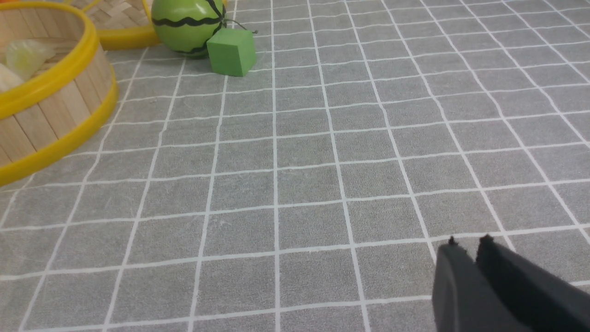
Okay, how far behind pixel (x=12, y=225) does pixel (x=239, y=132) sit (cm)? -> By about 6.3 cm.
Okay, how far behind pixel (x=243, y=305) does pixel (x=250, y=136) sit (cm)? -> By about 11.4 cm.
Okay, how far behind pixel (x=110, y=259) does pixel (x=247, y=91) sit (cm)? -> By about 13.5 cm.
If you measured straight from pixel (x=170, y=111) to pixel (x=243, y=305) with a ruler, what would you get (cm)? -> They're about 21.7 cm apart.
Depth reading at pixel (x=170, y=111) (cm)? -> Estimated at 38.9 cm.
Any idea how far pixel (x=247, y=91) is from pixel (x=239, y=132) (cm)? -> They're about 6.4 cm apart.
